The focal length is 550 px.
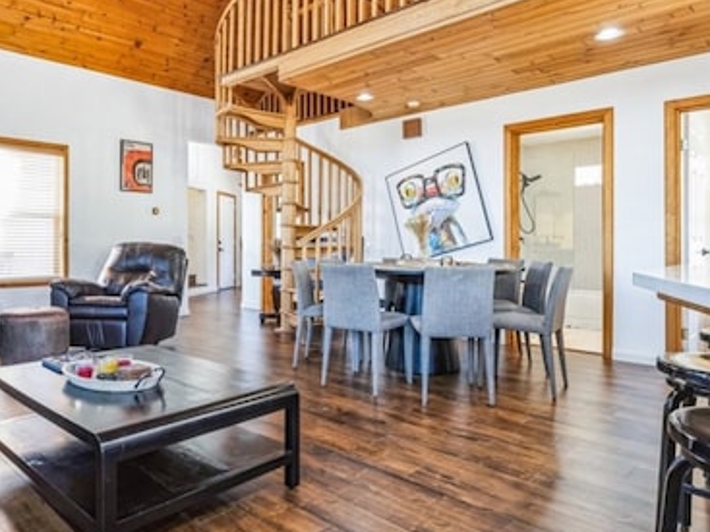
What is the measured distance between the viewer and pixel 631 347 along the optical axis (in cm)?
472

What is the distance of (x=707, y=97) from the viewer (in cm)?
435

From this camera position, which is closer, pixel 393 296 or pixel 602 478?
pixel 602 478

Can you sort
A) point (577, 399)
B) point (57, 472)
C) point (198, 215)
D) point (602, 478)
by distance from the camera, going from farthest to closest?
1. point (198, 215)
2. point (577, 399)
3. point (602, 478)
4. point (57, 472)

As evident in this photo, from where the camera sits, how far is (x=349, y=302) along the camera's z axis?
354 cm

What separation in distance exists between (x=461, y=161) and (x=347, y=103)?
1.50 metres

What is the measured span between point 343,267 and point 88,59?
13.8 ft

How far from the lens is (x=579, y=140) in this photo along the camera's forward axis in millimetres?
7434

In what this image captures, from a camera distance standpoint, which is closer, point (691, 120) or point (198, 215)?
point (691, 120)

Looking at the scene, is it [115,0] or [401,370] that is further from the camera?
[115,0]

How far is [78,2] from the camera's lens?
5.01 meters

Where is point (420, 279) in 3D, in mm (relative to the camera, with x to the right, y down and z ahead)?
(431, 86, 3873)

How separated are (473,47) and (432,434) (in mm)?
2698

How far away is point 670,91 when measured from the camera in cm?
450

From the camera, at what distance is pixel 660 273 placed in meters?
1.73

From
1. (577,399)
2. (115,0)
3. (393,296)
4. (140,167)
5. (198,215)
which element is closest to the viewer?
(577,399)

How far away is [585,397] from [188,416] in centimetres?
265

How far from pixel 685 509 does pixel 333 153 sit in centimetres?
532

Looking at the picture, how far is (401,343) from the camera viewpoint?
163 inches

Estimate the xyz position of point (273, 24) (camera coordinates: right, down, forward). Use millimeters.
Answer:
(-740, -2158, 4737)

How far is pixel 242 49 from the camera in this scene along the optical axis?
502 cm

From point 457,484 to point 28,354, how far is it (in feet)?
10.6

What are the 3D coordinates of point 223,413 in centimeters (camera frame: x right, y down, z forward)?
(-47, 52, 192)
